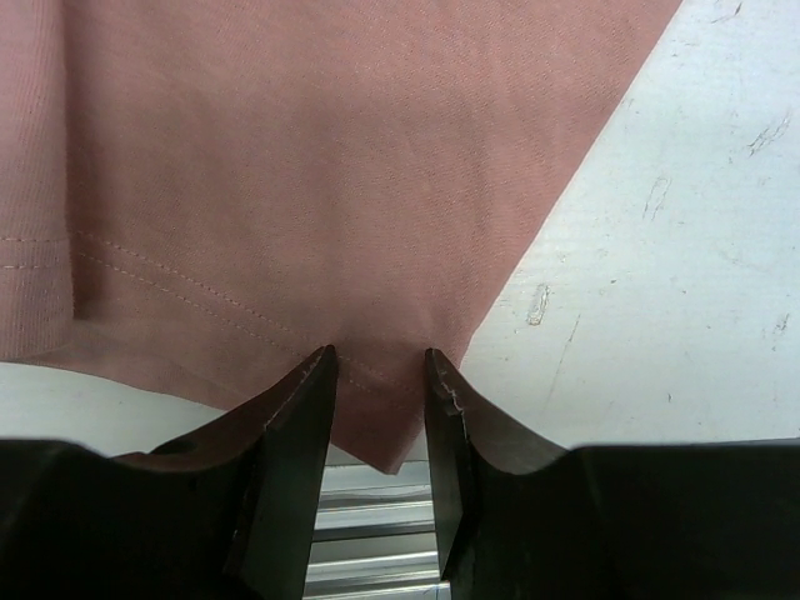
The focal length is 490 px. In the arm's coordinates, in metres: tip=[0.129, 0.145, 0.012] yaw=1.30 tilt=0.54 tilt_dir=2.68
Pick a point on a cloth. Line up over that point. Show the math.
Cloth: pixel (248, 184)
Going straight down, the gripper lands at: (378, 357)
Offset right in the image ≈ -0.034 m
Offset up in the image ≈ 0.053 m
Image right, in the arm's axes = (cos(yaw), sin(yaw)) = (cos(1.30), sin(1.30)) = (0.267, 0.964)
Image up, in the arm's axes = (-sin(yaw), cos(yaw)) = (-0.964, 0.267)
Move = offset right * image right + offset up * image up = -0.034 * (0.267, 0.964) + 0.053 * (-0.964, 0.267) = (-0.060, -0.019) m
Goal = tip + move = (0.129, 0.145) + (-0.060, -0.019) = (0.069, 0.126) m
Length of the move = sqrt((-0.060)^2 + (-0.019)^2) = 0.063 m
Already lined up (within 0.02 m)? 0.063 >= 0.02, so no
